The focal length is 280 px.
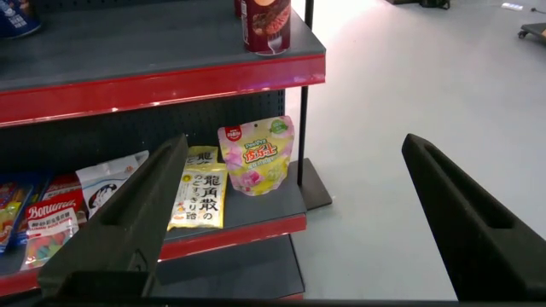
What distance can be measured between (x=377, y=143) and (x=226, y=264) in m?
1.046

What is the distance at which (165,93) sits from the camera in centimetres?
36.0

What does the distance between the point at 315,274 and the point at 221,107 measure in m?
0.726

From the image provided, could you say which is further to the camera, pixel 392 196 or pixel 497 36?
pixel 497 36

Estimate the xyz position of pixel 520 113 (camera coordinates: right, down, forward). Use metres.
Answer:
(1.576, -0.262, 1.794)

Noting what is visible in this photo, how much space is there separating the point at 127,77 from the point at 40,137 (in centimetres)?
56.0

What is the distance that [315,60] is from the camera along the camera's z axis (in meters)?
0.382

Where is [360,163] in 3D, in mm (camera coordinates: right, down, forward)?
(455, 45, 1473)

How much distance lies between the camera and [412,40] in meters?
2.391

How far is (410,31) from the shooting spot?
2516mm

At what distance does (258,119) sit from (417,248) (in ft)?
2.856

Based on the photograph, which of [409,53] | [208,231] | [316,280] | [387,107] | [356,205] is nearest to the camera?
[208,231]

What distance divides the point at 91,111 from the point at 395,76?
2.074 metres

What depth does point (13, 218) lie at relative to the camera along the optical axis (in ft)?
2.175

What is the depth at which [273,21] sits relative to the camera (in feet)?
1.129

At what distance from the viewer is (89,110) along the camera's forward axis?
0.349 metres

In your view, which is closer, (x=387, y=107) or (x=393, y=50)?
(x=387, y=107)

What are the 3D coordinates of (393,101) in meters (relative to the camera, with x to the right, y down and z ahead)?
(0.788, -0.352, 1.841)

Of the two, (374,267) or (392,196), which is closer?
(374,267)

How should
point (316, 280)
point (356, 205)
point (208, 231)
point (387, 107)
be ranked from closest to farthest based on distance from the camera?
point (208, 231) → point (316, 280) → point (356, 205) → point (387, 107)

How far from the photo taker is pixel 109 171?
2.356 feet

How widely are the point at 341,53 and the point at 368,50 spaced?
240mm

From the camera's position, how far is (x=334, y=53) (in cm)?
220.1
